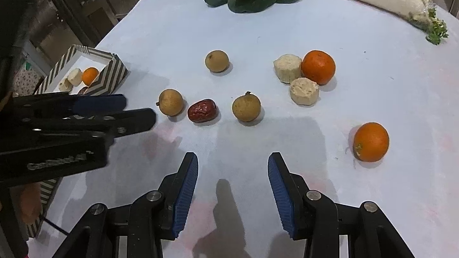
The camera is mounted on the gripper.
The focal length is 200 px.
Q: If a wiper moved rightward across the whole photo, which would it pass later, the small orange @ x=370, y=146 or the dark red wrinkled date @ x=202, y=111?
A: The small orange.
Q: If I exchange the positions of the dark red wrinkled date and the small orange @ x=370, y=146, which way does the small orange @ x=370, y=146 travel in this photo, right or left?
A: Left.
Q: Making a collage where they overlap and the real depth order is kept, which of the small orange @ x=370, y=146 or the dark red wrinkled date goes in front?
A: The small orange.
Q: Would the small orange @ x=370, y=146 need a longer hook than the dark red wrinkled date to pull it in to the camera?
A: No.
